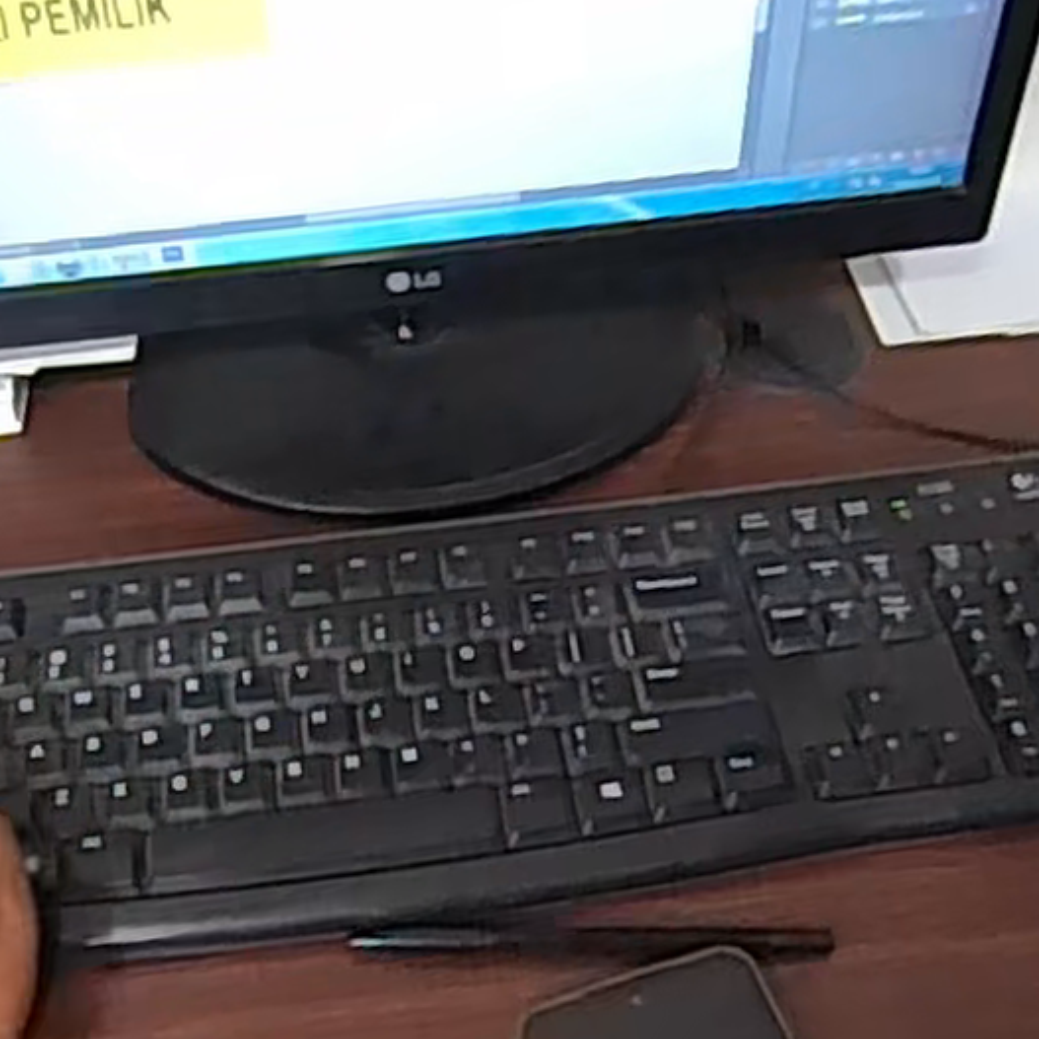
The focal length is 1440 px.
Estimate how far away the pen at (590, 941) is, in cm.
44.6
